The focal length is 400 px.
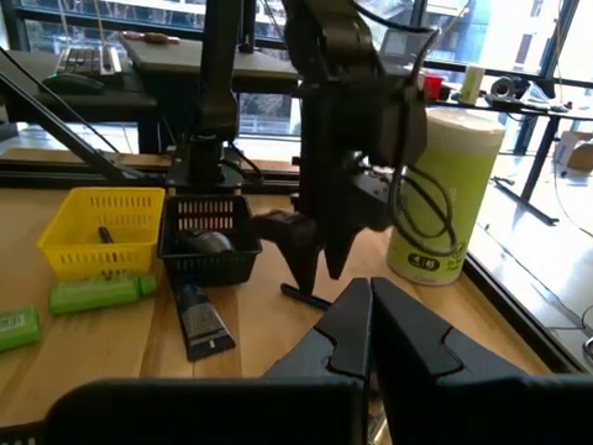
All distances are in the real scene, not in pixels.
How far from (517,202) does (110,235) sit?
324.3 centimetres

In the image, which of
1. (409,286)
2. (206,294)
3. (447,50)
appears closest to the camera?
(206,294)

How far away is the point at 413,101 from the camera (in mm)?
327

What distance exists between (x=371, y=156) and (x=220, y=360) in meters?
0.23

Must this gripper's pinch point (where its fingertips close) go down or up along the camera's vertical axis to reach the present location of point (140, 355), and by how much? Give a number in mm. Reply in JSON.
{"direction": "down", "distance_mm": 104}

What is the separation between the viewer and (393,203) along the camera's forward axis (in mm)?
368

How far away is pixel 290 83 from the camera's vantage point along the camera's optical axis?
3.724ft

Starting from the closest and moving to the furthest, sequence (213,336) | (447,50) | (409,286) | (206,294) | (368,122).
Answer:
(368,122) < (213,336) < (206,294) < (409,286) < (447,50)

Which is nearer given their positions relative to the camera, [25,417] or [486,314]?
[25,417]

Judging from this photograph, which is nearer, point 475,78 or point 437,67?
point 475,78

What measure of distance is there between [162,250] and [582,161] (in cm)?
435.6

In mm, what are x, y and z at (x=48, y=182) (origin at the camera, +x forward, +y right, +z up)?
(671, -390, 64)

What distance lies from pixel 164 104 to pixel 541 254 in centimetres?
232.0

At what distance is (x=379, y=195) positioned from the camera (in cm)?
38.1

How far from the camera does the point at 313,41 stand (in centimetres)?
35.5

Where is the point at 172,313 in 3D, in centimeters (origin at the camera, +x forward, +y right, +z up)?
(43.6, -12.9, -9.6)

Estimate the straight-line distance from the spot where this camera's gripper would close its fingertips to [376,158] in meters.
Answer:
0.24

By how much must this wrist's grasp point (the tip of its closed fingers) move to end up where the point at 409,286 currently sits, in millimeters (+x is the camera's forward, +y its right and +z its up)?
(407, 128, -65)

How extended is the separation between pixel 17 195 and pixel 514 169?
3.82 metres

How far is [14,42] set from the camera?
3096 mm

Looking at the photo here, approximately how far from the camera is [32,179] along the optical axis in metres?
0.67

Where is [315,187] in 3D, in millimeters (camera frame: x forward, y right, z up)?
(398, 20, 35)

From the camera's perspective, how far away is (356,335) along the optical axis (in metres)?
0.07

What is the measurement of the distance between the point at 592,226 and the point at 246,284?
318.6 cm

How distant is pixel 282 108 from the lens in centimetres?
347.2

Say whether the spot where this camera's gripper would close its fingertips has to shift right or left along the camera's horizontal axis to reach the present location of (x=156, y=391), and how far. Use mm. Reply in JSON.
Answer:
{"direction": "left", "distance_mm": 34}

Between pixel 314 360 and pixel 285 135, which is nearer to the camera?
pixel 314 360
